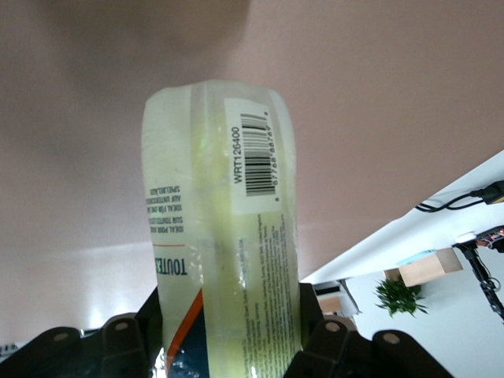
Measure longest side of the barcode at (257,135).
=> 3.1 centimeters
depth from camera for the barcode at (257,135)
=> 11.9 centimeters
